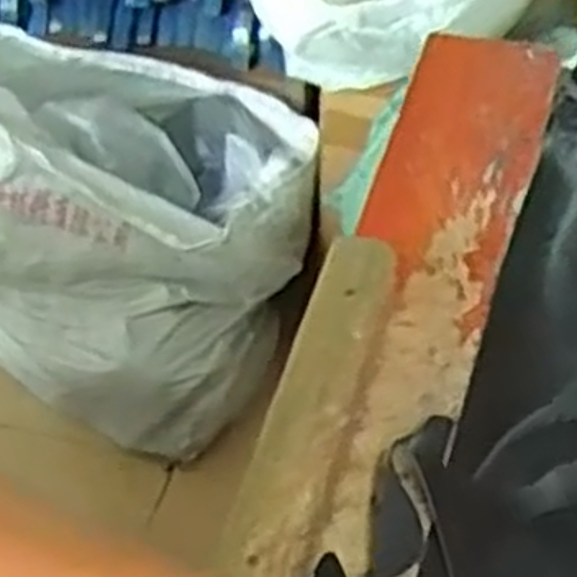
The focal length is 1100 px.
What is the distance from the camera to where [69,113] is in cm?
168.4

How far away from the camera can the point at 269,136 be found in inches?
70.83

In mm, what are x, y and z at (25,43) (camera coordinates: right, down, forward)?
(-397, -367, 1695)

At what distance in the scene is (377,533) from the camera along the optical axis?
586 mm

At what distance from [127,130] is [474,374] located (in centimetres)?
118.8

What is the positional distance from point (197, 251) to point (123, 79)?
1.012ft

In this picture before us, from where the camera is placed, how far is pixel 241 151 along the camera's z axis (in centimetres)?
181.7

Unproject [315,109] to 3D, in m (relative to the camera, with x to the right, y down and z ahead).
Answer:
(0.044, -0.291, 1.827)

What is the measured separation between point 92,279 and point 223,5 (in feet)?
1.722

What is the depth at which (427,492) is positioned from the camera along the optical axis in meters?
0.600

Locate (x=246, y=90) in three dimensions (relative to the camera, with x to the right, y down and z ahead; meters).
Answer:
(-0.069, -0.320, 1.833)

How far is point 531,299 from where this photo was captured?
71.7cm

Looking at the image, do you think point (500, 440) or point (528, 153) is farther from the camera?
point (528, 153)

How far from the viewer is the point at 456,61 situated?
0.921 metres

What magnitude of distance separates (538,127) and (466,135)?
5.7cm

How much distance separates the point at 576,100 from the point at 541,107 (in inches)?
1.22

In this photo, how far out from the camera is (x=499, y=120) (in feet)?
2.784

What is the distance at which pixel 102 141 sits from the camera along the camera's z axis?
1709 mm
